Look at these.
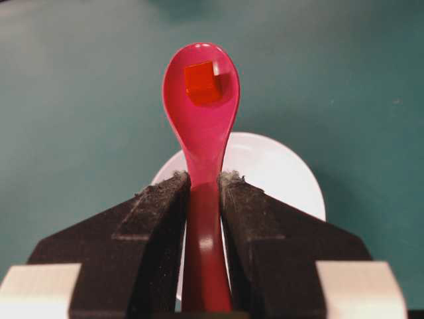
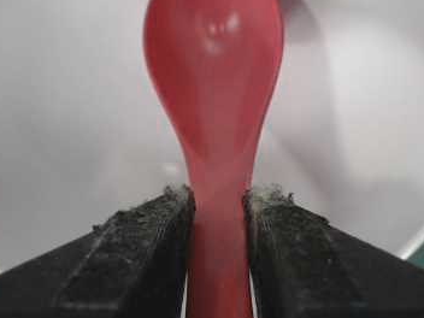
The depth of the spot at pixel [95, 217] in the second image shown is 22.5 cm.
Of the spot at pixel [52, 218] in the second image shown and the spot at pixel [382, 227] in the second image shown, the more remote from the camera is the spot at pixel [52, 218] in the second image shown.
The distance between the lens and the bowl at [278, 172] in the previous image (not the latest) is 38.8 cm.
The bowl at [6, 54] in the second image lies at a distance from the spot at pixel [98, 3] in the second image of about 3.2 cm.
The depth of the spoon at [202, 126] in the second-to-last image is 17.6 cm.
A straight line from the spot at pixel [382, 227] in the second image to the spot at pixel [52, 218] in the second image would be 9.1 cm long.
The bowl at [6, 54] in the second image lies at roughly 22.5 cm from the camera.
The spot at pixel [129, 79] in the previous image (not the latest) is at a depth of 52.2 cm.
